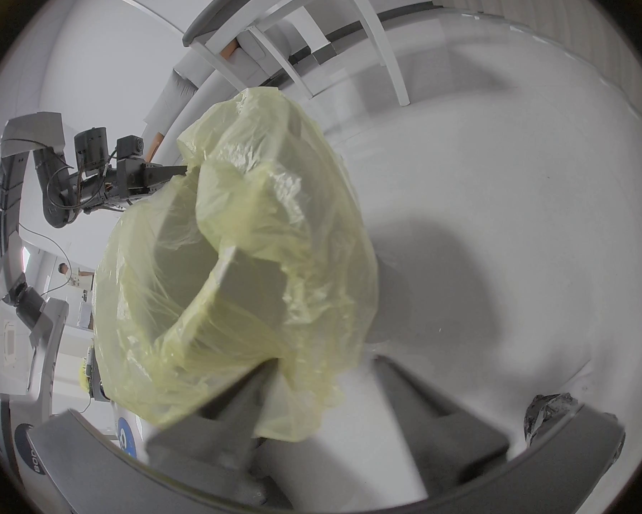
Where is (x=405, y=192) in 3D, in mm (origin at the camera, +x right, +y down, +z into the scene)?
(143, -112, 291)

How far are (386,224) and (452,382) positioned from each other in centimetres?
25.1

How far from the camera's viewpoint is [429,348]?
20.3 cm

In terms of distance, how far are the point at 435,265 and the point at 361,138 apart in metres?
0.339

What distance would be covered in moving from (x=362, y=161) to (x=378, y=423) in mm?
466

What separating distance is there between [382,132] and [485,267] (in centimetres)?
35.1

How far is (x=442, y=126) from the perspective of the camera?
0.283m

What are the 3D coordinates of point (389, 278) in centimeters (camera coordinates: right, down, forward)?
(10.2, 3.1, 26.3)

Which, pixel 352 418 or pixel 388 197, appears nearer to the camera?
pixel 352 418

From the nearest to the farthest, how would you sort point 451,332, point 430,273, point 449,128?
1. point 451,332
2. point 430,273
3. point 449,128

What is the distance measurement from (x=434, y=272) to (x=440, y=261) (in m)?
0.018

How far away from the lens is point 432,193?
0.263 metres

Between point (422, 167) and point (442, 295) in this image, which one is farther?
point (422, 167)

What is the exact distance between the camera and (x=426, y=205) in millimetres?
264

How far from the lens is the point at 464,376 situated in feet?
0.544

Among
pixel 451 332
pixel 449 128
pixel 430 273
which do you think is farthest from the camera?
pixel 449 128

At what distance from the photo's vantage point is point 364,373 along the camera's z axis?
234 mm

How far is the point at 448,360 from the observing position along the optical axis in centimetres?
18.4

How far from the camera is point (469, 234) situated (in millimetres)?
216

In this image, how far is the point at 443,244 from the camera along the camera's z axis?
0.768ft

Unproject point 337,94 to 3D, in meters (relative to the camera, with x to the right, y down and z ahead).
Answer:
(0.058, -0.599, 0.548)

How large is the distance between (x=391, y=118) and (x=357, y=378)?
1.757ft
